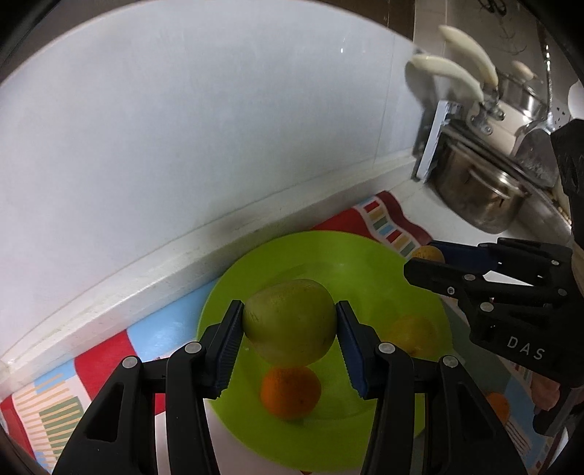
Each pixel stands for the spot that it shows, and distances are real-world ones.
distance from the spot at pixel (335,80) to the spot at pixel (199,177):
5.9 in
the spot at pixel (289,149) range from camera:
7.4 in
the spot at pixel (277,58) distance to camera:
4.8 in
proximity winner the spot at pixel (317,91) vs the spot at pixel (304,273):
the spot at pixel (317,91)
depth difference (the spot at pixel (335,80) farther than the spot at pixel (110,234)):
1.3 in
camera depth of the spot at pixel (199,177):
6.0 in
